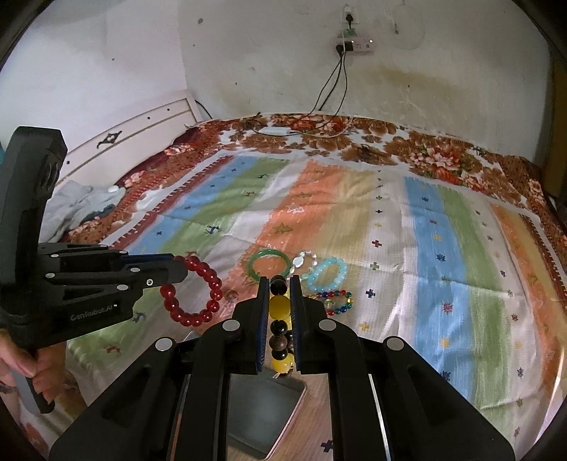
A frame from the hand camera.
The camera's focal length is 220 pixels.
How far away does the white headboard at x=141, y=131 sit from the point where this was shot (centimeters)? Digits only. 83
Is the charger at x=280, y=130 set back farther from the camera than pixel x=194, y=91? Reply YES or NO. NO
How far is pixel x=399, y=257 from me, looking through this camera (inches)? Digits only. 14
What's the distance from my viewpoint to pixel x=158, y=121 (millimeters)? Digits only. 911
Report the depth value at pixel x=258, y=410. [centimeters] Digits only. 19
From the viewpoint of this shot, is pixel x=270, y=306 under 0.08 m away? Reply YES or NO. NO
